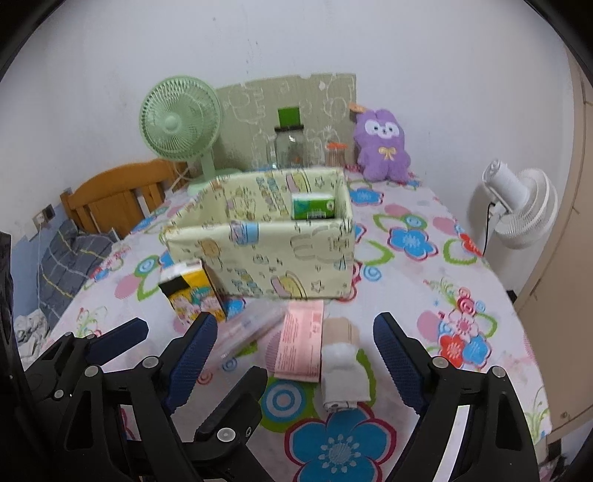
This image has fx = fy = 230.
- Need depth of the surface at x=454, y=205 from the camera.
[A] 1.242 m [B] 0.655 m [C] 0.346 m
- B
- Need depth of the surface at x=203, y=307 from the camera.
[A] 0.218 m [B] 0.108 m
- A
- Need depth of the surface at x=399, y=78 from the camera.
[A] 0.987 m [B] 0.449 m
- B
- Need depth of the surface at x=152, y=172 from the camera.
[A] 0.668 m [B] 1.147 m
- A
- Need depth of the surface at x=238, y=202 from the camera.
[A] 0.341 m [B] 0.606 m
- A
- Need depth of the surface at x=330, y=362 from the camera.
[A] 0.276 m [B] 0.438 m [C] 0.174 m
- C
